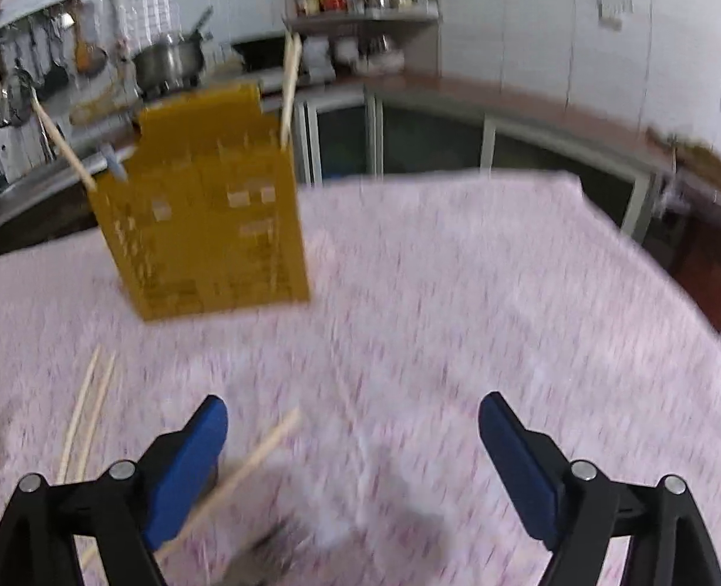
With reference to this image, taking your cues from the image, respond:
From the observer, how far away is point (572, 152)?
2.616 ft

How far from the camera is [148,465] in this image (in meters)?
0.071

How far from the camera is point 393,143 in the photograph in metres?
1.319

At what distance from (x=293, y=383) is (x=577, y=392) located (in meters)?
0.188

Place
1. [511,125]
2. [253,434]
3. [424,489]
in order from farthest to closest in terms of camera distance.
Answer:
1. [511,125]
2. [253,434]
3. [424,489]

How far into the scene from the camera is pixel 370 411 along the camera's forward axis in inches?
8.14

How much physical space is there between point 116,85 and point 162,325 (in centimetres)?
136.9

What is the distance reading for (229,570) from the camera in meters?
0.132

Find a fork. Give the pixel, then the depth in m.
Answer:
(256, 563), 0.137 m

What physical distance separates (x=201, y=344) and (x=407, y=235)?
21.3cm

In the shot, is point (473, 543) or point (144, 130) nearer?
point (473, 543)

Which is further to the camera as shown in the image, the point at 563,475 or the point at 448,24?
the point at 448,24

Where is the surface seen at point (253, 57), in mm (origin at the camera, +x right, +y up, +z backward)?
(-385, 867, -1084)

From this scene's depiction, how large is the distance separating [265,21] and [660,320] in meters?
1.829

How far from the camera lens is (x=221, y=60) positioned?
4.148 ft

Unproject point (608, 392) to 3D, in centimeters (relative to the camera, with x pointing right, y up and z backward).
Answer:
(17.2, -6.8, -20.0)

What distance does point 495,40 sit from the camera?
1230mm

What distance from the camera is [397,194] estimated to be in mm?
420
